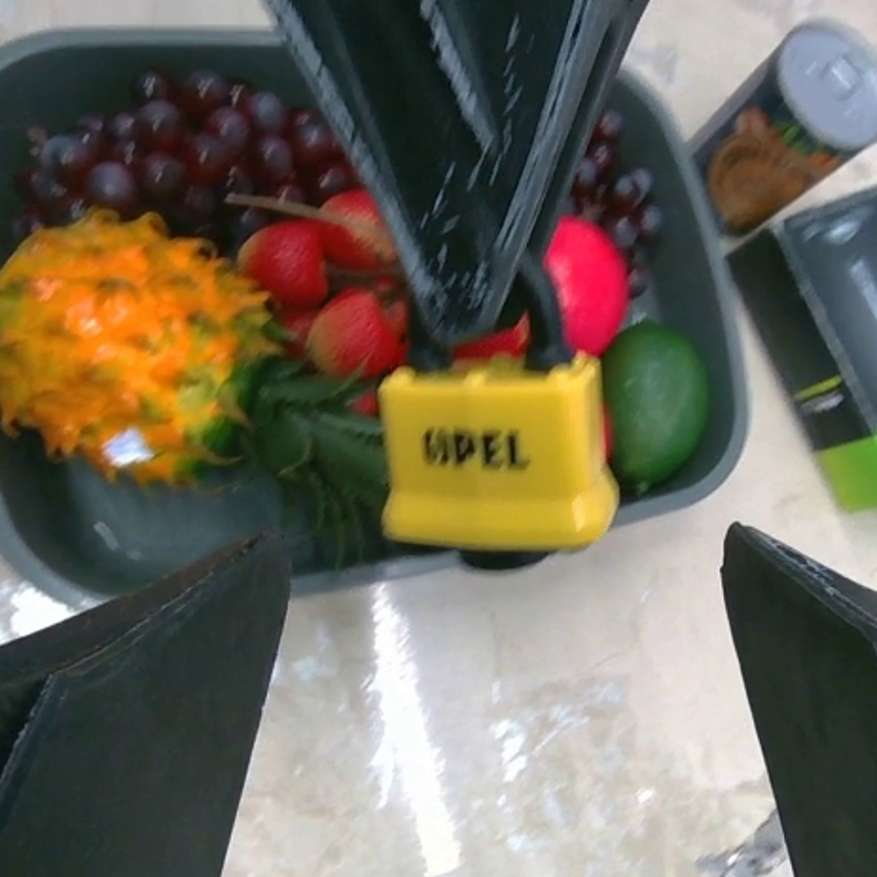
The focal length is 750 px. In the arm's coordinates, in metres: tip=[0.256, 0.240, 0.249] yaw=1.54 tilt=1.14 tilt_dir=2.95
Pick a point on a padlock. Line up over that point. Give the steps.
Padlock: pixel (493, 442)
Going straight down, the gripper lands at: (501, 543)
Offset right in the image: about -0.005 m
Offset up in the image: about 0.019 m
Image right, in the arm's axes = (cos(yaw), sin(yaw)) = (cos(1.54), sin(1.54)) = (0.031, 1.000)
Image up, in the arm's axes = (-sin(yaw), cos(yaw)) = (-1.000, 0.031)
Move = offset right * image right + offset up * image up = -0.005 * (0.031, 1.000) + 0.019 * (-1.000, 0.031) = (-0.019, -0.004) m
New position = tip + move = (0.256, 0.240) + (-0.019, -0.004) = (0.237, 0.236) m
Length of the move = sqrt((-0.019)^2 + (-0.004)^2) = 0.019 m
Lined up already (within 0.02 m)? 0.019 < 0.02, so yes
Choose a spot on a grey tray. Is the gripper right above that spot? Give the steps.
Grey tray: pixel (86, 536)
Going straight down, the gripper lands at: (501, 543)
Offset right in the image: about -0.120 m
Offset up in the image: about 0.022 m
Image right, in the arm's axes = (cos(yaw), sin(yaw)) = (cos(1.54), sin(1.54)) = (0.031, 1.000)
Image up, in the arm's axes = (-sin(yaw), cos(yaw)) = (-1.000, 0.031)
Move = offset right * image right + offset up * image up = -0.120 * (0.031, 1.000) + 0.022 * (-1.000, 0.031) = (-0.026, -0.119) m
New position = tip + move = (0.256, 0.240) + (-0.026, -0.119) = (0.230, 0.121) m
Length of the move = sqrt((-0.026)^2 + (-0.119)^2) = 0.122 m
Lined up (within 0.02 m)? 0.122 >= 0.02, so no
